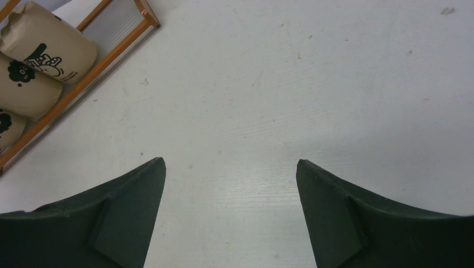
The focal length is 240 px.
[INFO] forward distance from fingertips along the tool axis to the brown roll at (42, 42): 282 mm
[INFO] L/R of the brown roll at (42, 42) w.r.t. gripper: left
